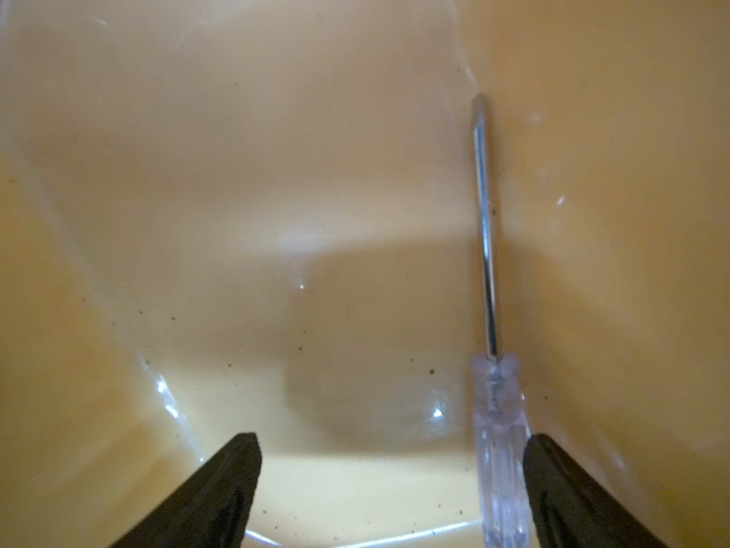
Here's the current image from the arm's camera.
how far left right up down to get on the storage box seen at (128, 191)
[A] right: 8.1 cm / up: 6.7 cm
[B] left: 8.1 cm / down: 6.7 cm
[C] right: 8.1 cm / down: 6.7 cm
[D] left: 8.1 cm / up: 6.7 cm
[D] left: 8.1 cm / up: 6.7 cm
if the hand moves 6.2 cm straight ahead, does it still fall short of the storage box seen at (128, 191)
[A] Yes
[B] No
[B] No
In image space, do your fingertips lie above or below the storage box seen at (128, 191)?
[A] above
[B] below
[B] below
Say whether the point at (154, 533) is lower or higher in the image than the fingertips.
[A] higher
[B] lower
[B] lower
